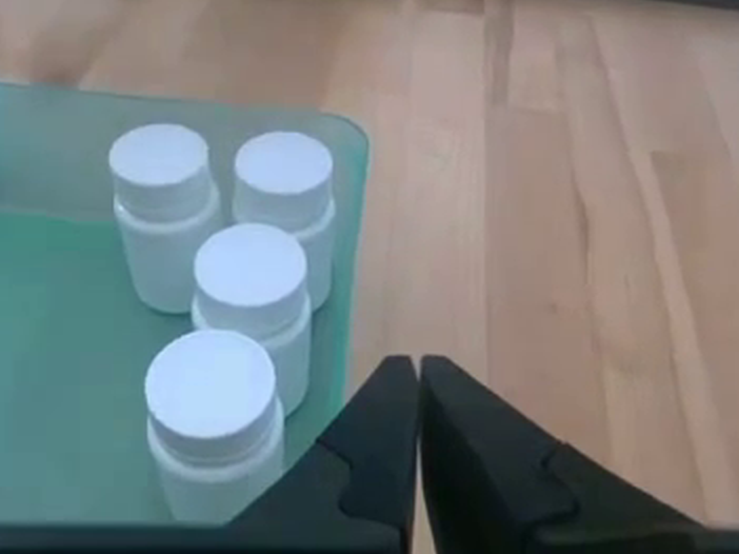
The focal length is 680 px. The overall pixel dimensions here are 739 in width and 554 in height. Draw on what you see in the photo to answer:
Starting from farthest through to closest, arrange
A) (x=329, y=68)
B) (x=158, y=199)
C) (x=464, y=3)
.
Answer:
1. (x=464, y=3)
2. (x=329, y=68)
3. (x=158, y=199)

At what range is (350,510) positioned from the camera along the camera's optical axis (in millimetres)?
60

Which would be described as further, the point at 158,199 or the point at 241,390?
the point at 158,199

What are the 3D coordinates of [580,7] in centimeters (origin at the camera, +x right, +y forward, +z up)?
(15.5, 51.0, 19.8)

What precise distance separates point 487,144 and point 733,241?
13.6 cm

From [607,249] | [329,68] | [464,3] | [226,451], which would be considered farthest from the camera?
[464,3]

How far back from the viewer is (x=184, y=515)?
8.22 inches

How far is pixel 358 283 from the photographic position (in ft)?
1.008

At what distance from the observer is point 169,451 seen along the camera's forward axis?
0.185 meters

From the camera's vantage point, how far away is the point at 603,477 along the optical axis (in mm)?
67

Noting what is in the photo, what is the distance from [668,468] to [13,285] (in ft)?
0.913

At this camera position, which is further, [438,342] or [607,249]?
[607,249]

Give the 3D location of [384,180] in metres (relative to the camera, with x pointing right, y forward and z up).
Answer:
(0.007, 0.358, 0.050)

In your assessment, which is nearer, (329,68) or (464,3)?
(329,68)

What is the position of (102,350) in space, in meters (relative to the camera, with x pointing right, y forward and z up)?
(-0.108, 0.270, -0.030)

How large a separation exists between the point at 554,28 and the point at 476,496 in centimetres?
47.2

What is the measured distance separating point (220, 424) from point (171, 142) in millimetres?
121

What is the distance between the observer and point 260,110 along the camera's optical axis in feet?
0.913

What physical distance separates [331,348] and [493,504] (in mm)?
213

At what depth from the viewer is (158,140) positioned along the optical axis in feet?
0.828

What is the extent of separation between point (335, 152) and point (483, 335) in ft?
0.327

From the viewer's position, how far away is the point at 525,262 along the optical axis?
0.326m

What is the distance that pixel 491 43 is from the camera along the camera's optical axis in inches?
18.24
